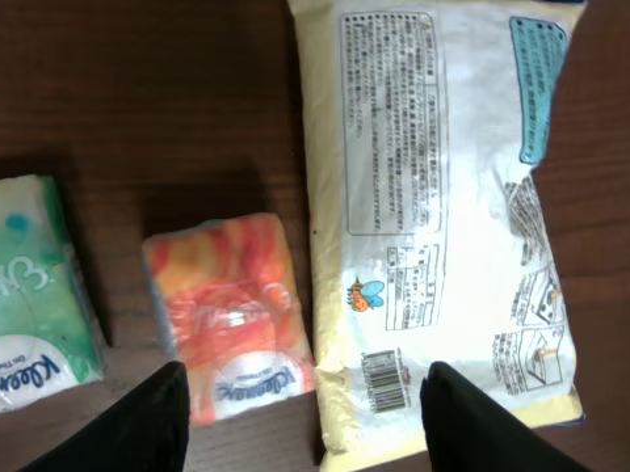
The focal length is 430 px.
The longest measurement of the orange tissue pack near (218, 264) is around 0.07 m.
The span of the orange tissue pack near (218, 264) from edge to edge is 0.05 m.
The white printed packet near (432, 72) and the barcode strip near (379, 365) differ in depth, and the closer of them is the white printed packet.
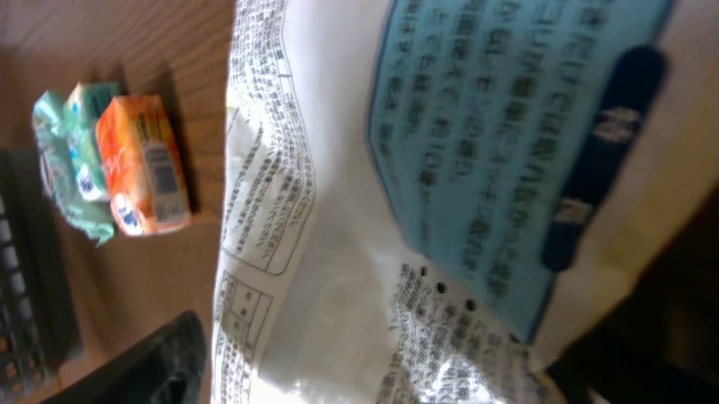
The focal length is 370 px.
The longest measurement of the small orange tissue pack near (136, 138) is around 0.07 m.
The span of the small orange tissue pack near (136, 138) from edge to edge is 0.04 m.
